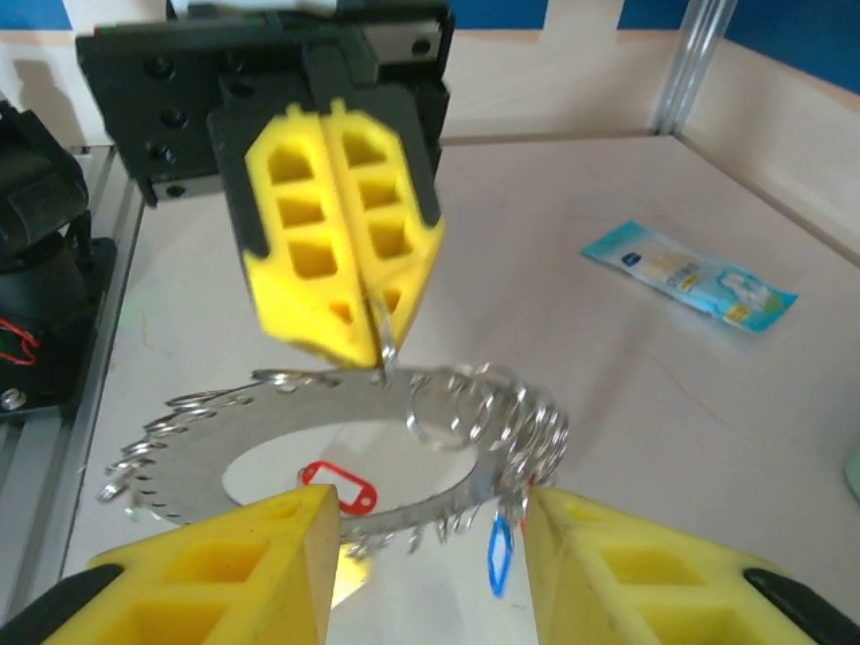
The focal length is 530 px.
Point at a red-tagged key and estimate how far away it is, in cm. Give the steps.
Position in the image: (356, 493)
Opposite edges: (302, 468), (374, 506)
Span in pixels = sqrt((374 - 302)^2 + (506 - 468)^2) = 81 px
Actual span ≈ 5.1 cm
Depth = focal length * actual span / span in pixels = 530 * 5.1 / 81 = 33.4 cm
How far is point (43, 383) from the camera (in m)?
0.35
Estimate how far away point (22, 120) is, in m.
0.32
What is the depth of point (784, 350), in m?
0.44
